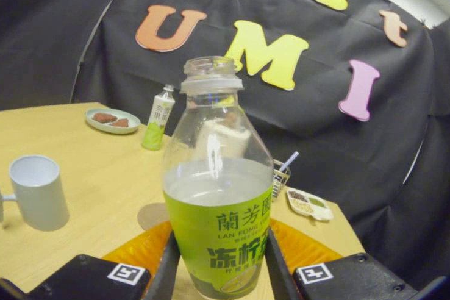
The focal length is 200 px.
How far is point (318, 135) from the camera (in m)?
0.69
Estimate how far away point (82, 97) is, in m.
0.82
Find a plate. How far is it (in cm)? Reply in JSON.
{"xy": [119, 114], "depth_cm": 71.5}
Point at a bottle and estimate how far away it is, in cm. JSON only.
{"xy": [216, 164], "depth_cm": 9.1}
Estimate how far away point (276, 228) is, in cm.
12.2
